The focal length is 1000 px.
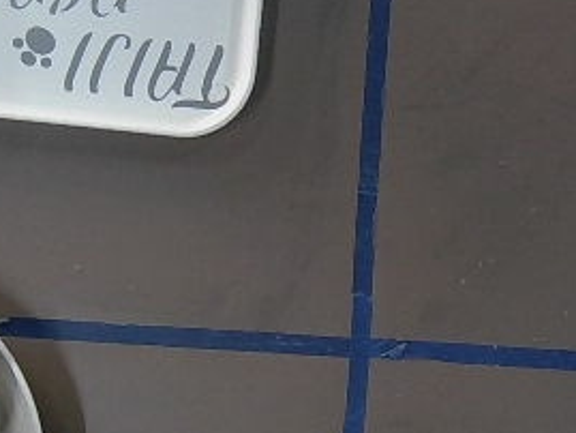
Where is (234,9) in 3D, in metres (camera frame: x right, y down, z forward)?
(-0.026, -0.100, 0.499)

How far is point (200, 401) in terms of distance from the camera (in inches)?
19.23

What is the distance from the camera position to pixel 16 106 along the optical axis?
493 millimetres

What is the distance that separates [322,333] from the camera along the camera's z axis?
49.2 cm

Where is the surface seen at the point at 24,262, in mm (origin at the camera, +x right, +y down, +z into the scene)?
(-130, 23, 493)

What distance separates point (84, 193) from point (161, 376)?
0.098 metres

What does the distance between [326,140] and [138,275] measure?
0.114 metres

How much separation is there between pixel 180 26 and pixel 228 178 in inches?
3.03

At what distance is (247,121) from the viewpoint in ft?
1.635

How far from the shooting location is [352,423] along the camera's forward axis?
488mm

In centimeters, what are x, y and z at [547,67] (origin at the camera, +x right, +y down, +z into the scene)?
(12.7, -7.3, 50.3)

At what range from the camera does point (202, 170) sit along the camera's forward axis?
49.6 centimetres

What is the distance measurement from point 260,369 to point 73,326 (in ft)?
0.311

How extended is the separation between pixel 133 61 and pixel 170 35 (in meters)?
0.022

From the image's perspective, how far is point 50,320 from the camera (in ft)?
1.611

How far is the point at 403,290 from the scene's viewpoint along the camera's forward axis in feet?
1.620

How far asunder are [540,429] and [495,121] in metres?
0.155

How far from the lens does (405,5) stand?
0.504 m
